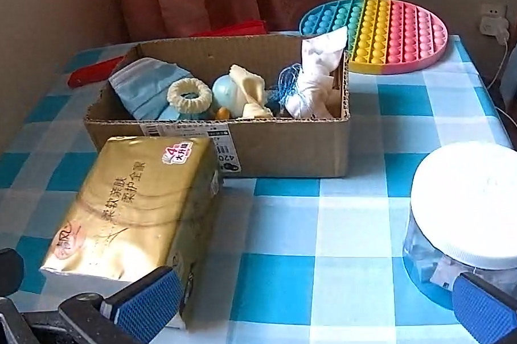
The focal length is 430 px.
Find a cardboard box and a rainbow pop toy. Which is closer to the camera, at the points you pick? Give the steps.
Cardboard box: at (254, 148), depth ≈ 33.8 cm
Rainbow pop toy: at (394, 37), depth ≈ 51.8 cm
Depths: 33.8 < 51.8
Closer to the camera: cardboard box
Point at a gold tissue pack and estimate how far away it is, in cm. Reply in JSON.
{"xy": [140, 212], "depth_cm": 26.3}
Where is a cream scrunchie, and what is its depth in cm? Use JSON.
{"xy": [179, 102], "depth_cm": 35.8}
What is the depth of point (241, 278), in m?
0.298
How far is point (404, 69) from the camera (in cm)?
47.5
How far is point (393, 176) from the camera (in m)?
0.363
